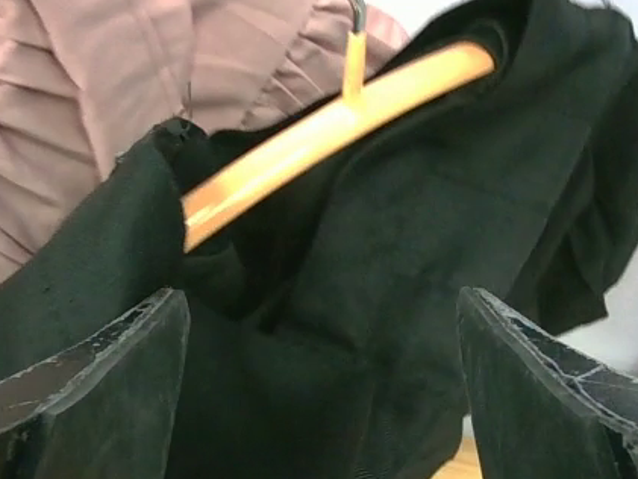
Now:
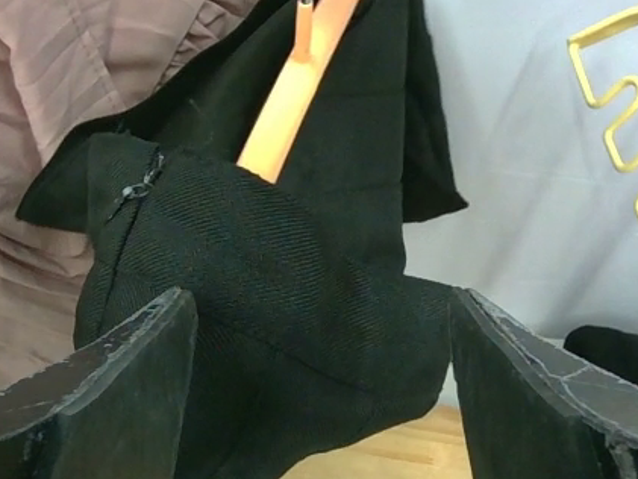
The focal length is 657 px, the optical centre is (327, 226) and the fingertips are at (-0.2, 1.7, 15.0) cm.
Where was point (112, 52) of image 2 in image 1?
[193, 89]
